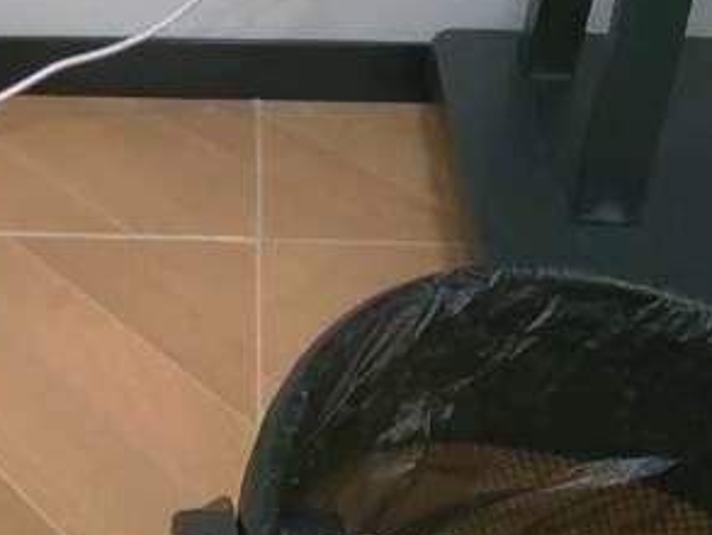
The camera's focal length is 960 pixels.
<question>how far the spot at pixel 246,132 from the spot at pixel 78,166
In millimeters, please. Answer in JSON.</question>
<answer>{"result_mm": 163}</answer>
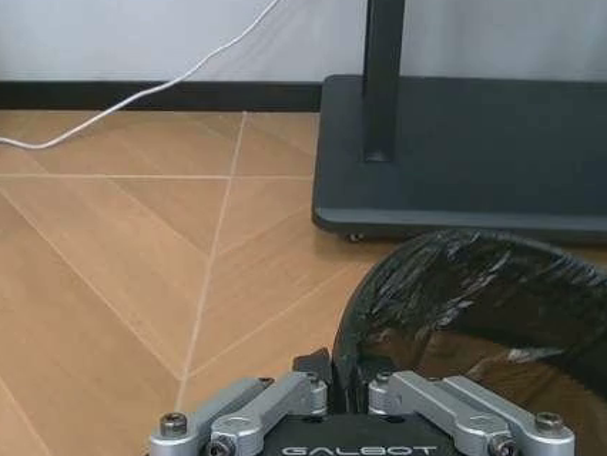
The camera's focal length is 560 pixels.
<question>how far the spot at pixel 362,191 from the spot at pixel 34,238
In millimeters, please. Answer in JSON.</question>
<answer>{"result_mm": 469}</answer>
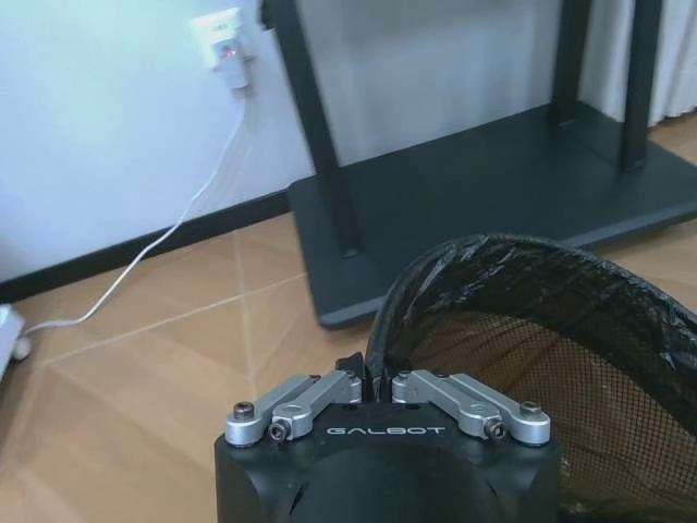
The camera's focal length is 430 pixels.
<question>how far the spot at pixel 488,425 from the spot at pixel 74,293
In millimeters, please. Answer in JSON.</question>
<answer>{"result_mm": 1078}</answer>
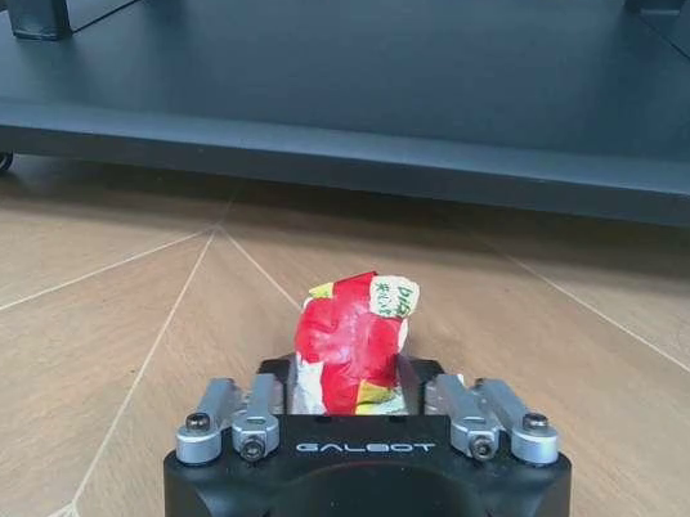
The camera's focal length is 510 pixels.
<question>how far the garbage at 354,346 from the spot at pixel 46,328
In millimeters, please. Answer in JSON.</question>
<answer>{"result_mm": 185}</answer>
